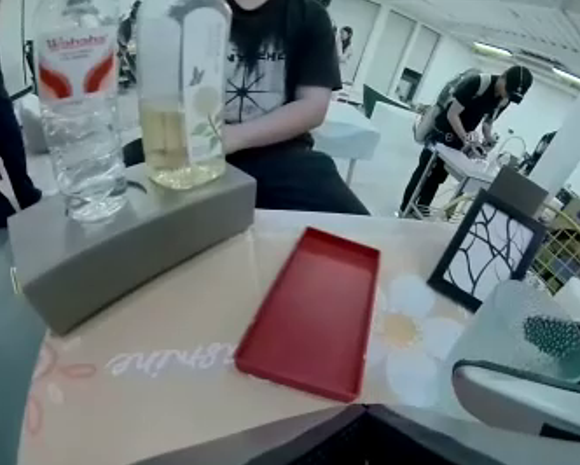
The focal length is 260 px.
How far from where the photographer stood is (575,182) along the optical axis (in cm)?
269.2

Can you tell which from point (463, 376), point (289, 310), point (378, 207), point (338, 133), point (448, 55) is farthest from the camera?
point (448, 55)

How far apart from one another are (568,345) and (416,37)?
23.682 feet

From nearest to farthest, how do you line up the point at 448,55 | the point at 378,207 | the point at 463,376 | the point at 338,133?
the point at 463,376 < the point at 338,133 < the point at 378,207 < the point at 448,55

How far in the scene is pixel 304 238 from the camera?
33.3 centimetres

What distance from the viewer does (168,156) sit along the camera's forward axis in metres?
0.255

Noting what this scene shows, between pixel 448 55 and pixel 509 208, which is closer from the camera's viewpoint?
pixel 509 208

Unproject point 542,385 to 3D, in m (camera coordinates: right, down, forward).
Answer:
(0.107, 0.065, 0.068)

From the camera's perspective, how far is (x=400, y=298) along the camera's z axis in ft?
0.910

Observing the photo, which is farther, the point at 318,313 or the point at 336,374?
the point at 318,313

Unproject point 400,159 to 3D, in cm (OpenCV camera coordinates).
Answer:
(152.9, -108.4, 353.4)

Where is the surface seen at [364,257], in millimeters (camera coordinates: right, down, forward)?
(93, 31, 322)

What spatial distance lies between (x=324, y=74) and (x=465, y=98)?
1383 mm

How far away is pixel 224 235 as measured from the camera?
0.309 m

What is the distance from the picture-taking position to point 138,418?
0.520 feet

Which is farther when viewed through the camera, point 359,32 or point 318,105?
point 359,32

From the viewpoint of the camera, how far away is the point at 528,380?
0.075 metres

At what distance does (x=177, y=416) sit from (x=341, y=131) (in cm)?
179.5

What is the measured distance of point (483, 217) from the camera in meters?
0.284

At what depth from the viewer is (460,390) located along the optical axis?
101 mm

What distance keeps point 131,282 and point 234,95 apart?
0.561 meters

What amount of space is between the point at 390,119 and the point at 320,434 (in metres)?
4.548

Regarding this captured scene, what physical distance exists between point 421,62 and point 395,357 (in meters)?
7.241
